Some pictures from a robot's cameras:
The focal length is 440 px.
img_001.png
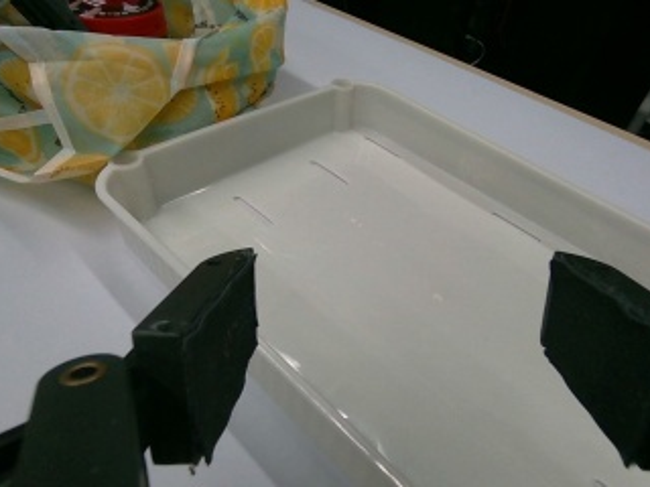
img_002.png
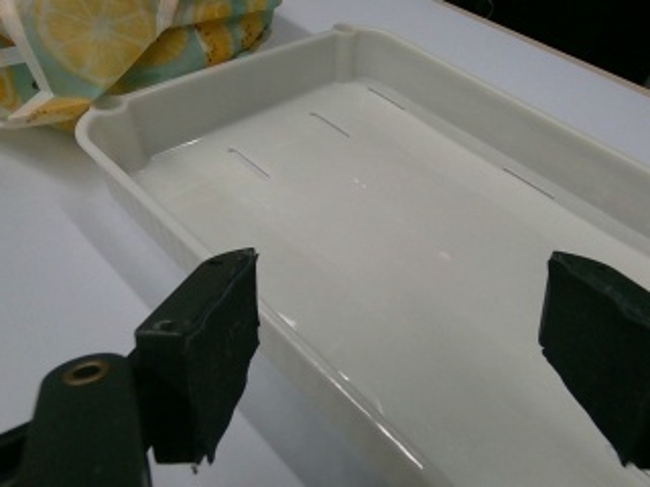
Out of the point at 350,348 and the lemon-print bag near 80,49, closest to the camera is the point at 350,348.
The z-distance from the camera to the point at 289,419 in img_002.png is 16.3 cm.
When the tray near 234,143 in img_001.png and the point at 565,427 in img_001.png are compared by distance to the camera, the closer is the point at 565,427 in img_001.png.
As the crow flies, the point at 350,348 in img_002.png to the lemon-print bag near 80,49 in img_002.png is 18.5 cm.
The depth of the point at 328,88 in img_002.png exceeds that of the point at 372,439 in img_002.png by 18.4 cm.
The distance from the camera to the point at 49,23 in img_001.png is 26.7 cm.
